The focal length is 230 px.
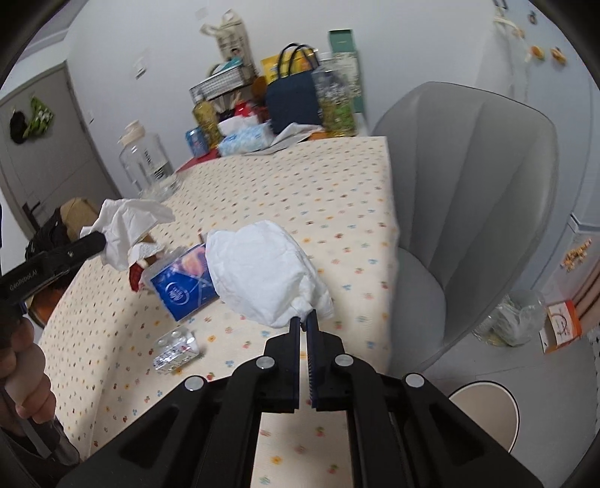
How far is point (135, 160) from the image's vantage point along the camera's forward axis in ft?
1.37

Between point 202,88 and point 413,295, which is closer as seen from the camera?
point 413,295

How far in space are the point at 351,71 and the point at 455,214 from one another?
645mm

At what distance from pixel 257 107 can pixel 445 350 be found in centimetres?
101.8

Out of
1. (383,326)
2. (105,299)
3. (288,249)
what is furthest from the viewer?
(105,299)

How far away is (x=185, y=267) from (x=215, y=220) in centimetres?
15.2

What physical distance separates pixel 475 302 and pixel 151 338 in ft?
1.64

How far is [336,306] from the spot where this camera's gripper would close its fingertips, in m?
0.07

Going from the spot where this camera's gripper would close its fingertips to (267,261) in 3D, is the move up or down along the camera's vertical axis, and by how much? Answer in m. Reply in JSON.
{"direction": "up", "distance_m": 0.034}

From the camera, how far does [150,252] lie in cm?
25.2

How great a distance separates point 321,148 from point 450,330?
0.49m

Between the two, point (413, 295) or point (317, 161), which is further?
point (413, 295)

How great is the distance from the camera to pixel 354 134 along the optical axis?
0.52m

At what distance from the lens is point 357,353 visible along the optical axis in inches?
6.44

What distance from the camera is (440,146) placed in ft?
1.31

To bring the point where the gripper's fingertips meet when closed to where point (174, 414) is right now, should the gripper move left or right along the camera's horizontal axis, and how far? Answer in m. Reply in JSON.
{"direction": "left", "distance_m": 0.039}

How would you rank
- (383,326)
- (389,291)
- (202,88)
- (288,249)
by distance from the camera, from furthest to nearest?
(202,88) → (389,291) → (383,326) → (288,249)

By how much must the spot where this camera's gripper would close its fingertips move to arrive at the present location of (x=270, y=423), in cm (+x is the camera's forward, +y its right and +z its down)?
(0.7, -2.2, 8.4)

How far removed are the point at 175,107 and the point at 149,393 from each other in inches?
50.33

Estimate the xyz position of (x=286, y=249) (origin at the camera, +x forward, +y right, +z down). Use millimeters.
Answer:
(129, -7, -5)

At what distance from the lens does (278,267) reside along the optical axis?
0.400 ft

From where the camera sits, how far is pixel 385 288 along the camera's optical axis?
20.7cm

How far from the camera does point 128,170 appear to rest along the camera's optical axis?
43.0 cm

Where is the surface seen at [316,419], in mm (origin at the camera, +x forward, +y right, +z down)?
(133, 11, 114)

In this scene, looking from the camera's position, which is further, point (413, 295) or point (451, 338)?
point (413, 295)

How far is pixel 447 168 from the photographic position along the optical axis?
404 mm

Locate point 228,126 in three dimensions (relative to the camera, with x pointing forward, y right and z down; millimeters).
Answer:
(544, -199, -364)
